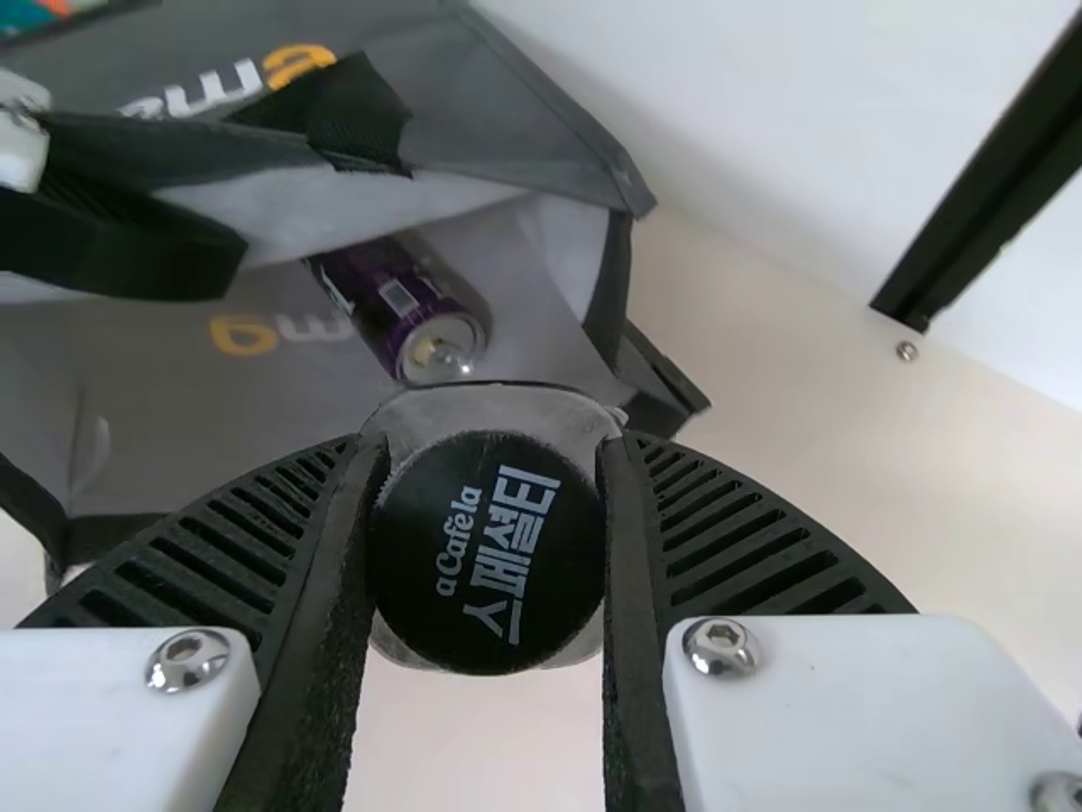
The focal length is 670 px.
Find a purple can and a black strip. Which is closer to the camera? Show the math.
Purple can: at (426, 339), depth ≈ 36.0 cm
Black strip: at (1032, 153), depth ≈ 31.2 cm
Compare the depths: 31.2 < 36.0
Answer: black strip
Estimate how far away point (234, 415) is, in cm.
40.0
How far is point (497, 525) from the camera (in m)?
0.099
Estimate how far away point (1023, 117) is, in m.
0.302
